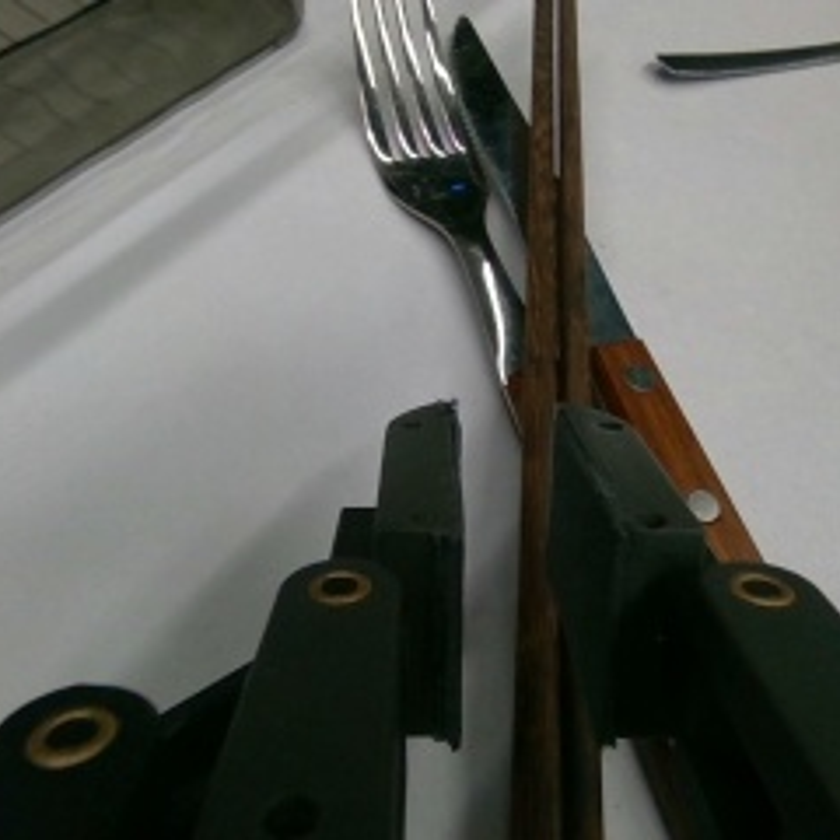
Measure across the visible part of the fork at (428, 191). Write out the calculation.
True span ≈ 2.0 cm
Opposite edges: (396, 201), (480, 176)
Apparent span = √((480 − 396)² + (201 − 176)²) = 88 px
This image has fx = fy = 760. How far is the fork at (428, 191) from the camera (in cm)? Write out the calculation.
Depth = focal length × true span / apparent span = 760 × 2.0 / 88 = 17.3 cm
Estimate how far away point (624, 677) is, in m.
0.077
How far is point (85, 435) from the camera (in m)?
0.137
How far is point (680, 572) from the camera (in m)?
0.075
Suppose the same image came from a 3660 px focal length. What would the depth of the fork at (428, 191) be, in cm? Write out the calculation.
Depth = focal length × true span / apparent span = 3660 × 2.0 / 88 = 83.2 cm
